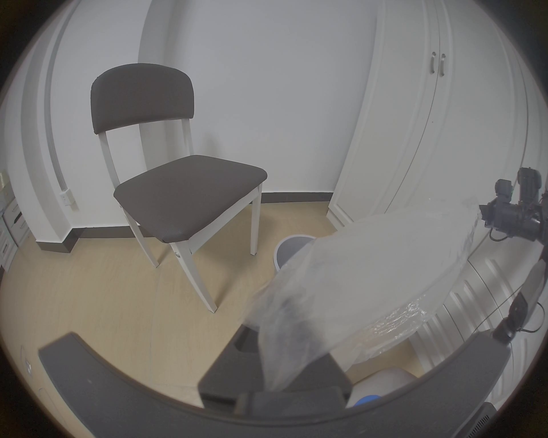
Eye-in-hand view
> For the point at 234,289 and the point at 158,209, how much farther from the camera is the first?
(A) 26.6 inches
(B) 6.2 inches
(C) 55.3 inches
(D) 12.8 inches
(D)
> How far is the point at 233,235 to the point at 193,172?
(A) 8.8 inches
(B) 6.0 inches
(C) 19.0 inches
(D) 12.9 inches
(C)
> Say the depth of the point at 233,235.
(A) 32.7 inches
(B) 15.4 inches
(A)
> I'd like to know which is nearer the camera: the point at 250,102 or the point at 308,176.
(A) the point at 250,102
(B) the point at 308,176
(A)
> Camera distance of the point at 193,172?
(A) 7.6 inches
(B) 16.1 inches
(B)
> So how far away from us is the point at 370,111 in this picture?
(A) 22.7 inches
(B) 11.0 inches
(A)
